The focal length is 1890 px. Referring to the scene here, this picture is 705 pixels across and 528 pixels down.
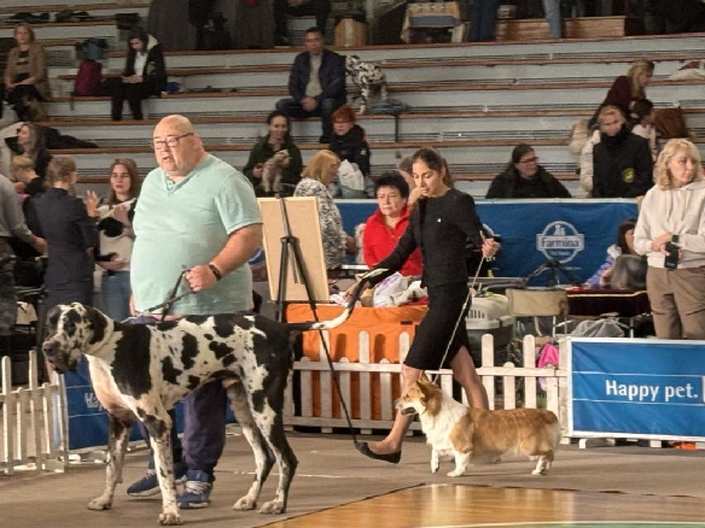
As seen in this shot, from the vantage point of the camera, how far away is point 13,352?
1321cm

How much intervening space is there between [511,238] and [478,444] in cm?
645

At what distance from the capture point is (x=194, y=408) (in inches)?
363

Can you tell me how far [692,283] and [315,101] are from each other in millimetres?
10551

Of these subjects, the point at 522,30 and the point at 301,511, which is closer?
the point at 301,511

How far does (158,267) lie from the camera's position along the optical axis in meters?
9.11

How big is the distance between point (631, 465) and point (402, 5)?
1392 centimetres

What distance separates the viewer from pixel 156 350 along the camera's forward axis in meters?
8.83

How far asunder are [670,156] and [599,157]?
5.94m

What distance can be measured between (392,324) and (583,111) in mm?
9286

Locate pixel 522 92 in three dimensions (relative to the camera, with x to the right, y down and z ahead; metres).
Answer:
(1.94, -1.97, 21.66)

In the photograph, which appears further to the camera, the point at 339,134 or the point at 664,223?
the point at 339,134

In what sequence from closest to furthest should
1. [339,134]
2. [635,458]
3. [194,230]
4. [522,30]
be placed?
[194,230], [635,458], [339,134], [522,30]

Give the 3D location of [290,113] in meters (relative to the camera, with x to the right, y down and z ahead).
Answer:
(-0.70, -1.70, 21.43)

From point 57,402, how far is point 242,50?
1358cm

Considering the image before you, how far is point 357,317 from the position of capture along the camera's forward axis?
12.4m

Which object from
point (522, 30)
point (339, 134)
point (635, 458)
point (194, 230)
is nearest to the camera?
point (194, 230)

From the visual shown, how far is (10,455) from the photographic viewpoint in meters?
10.4

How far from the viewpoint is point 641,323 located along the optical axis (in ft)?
41.7

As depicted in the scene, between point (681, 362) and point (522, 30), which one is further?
point (522, 30)

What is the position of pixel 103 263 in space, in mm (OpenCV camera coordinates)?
(-1733, -4, 13139)

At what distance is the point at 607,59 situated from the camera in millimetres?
21630

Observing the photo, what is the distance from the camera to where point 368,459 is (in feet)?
35.9
